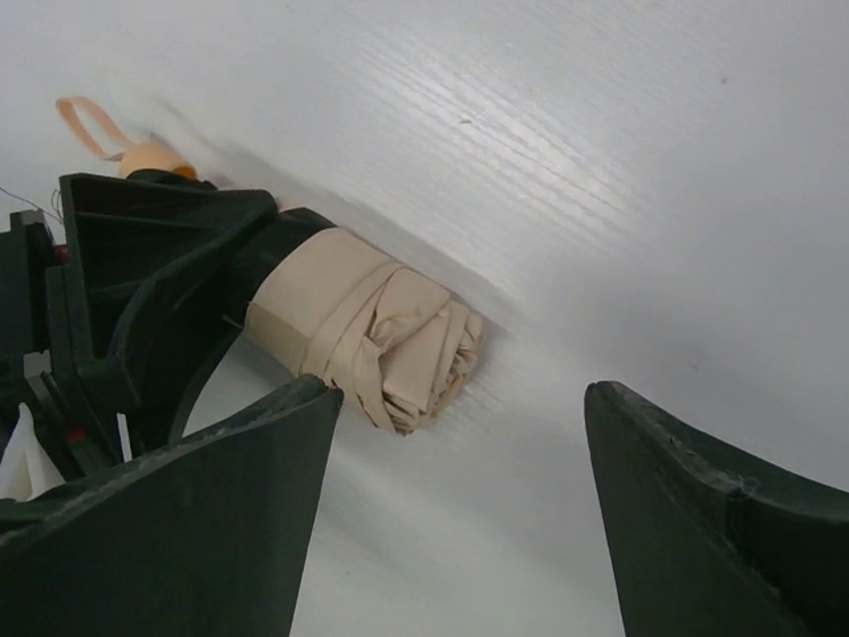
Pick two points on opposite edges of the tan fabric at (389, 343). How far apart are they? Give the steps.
Real size ≈ 9.5 cm
Opposite edges: (276, 269), (458, 388)
Size in the image = √((458 - 276)² + (388 - 269)²) = 217 px
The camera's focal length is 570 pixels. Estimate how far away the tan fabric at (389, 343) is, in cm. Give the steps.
Distance from the camera = focal length × real size / size in the image = 570 × 9.5 / 217 = 25.0 cm
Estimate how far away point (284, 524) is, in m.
0.11
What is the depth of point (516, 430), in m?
0.29
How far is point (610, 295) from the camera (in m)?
0.27
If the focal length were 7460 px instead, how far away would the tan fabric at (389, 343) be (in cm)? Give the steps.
Distance from the camera = focal length × real size / size in the image = 7460 × 9.5 / 217 = 326.6 cm
